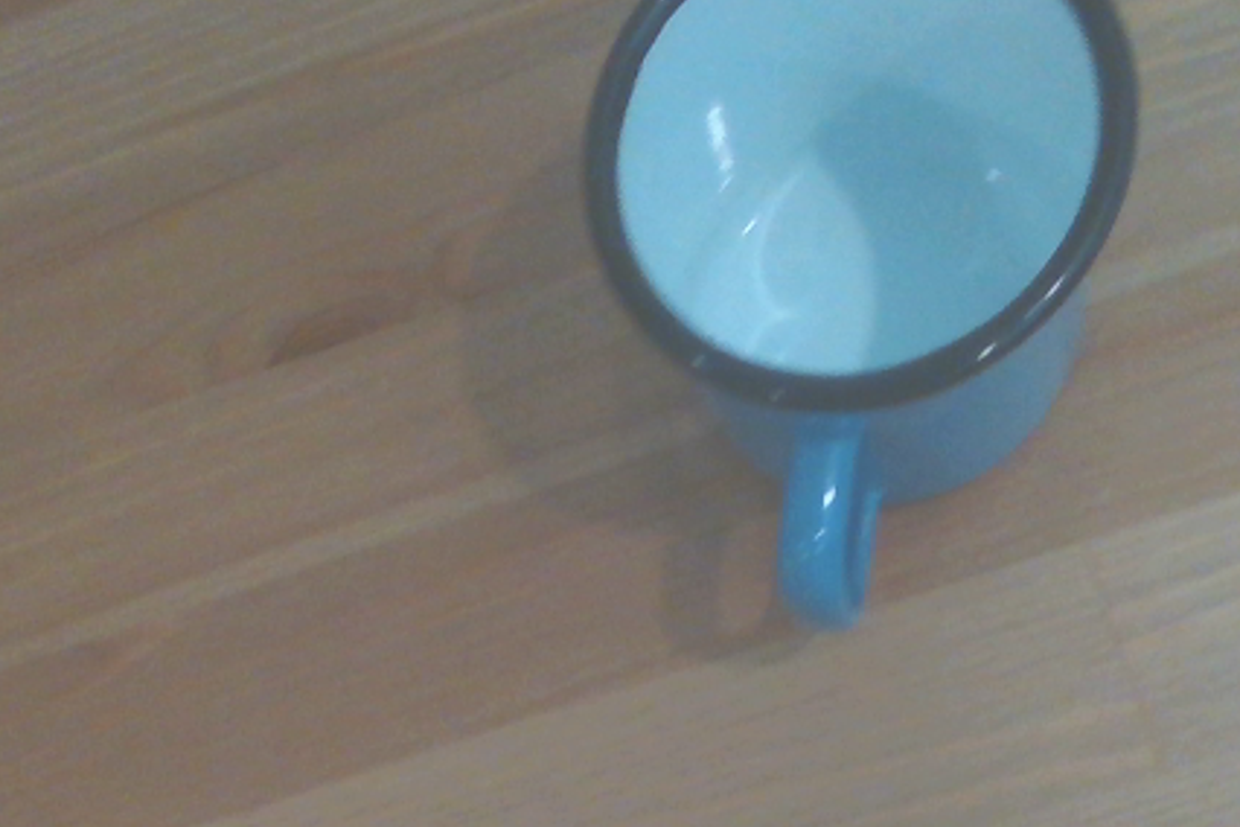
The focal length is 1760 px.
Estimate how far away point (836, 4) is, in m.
0.31
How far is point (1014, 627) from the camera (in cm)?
35.4
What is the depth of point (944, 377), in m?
0.29
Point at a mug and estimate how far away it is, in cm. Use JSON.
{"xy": [860, 132], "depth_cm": 31.7}
